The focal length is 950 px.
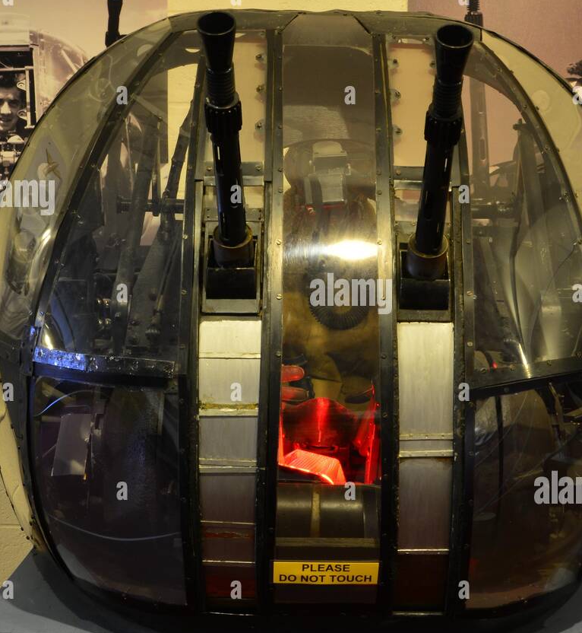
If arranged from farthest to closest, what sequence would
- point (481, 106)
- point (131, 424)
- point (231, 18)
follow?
point (481, 106), point (131, 424), point (231, 18)

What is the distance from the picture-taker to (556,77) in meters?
1.89

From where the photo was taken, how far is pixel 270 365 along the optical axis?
58.3 inches

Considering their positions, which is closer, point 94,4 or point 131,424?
point 131,424

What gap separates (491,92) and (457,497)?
861mm

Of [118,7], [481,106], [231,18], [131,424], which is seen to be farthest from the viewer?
[118,7]

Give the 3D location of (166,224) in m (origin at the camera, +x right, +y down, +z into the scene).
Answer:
(-0.22, -0.16, 1.67)

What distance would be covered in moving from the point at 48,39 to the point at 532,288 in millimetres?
1998

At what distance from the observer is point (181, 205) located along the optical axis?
5.54ft

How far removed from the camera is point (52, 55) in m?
3.01

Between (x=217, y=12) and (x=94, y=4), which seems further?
(x=94, y=4)

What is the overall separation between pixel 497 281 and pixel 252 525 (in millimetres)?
561

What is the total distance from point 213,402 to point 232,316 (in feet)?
0.45

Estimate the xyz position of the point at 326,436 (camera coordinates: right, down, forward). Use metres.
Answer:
(0.06, 0.19, 1.50)

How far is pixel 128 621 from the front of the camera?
5.76 ft

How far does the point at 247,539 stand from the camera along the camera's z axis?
5.00 ft

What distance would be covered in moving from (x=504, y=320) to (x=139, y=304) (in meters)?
0.60

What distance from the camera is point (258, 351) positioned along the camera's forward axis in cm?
150

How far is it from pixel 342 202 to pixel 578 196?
0.43 m

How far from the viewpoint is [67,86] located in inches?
77.7

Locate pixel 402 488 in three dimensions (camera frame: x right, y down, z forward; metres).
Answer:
(0.17, 0.27, 1.49)

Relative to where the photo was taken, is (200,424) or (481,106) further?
(481,106)

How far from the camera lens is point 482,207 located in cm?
162
